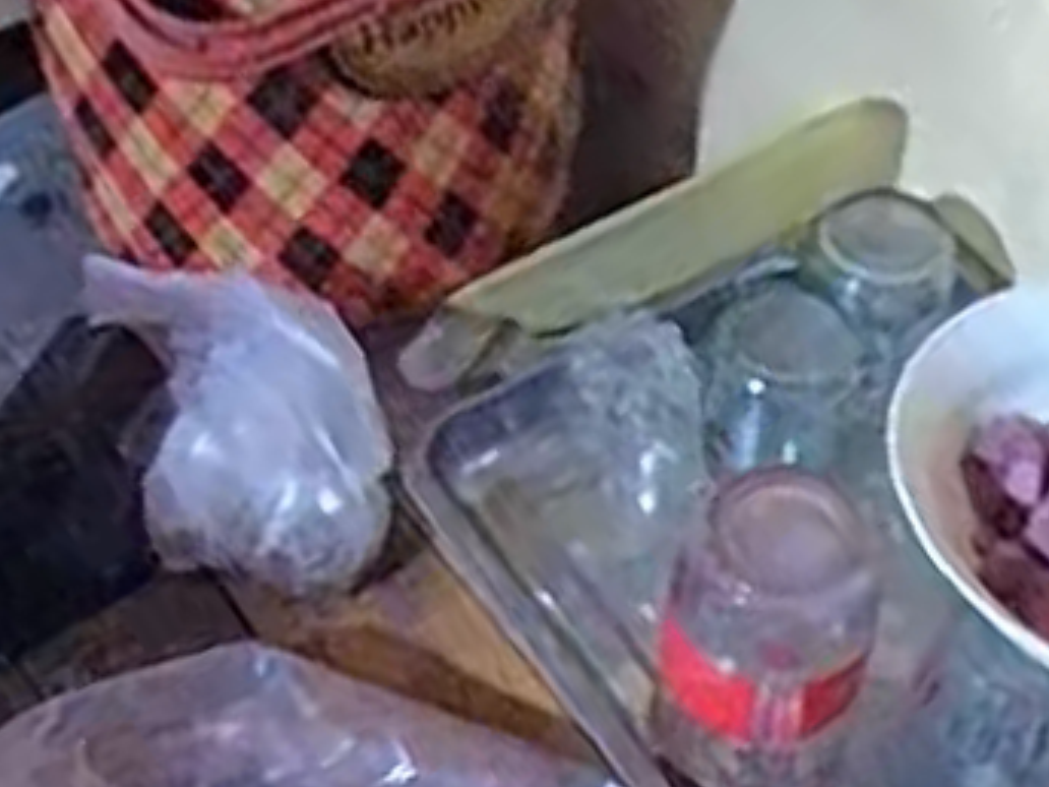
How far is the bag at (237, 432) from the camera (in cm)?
76.6
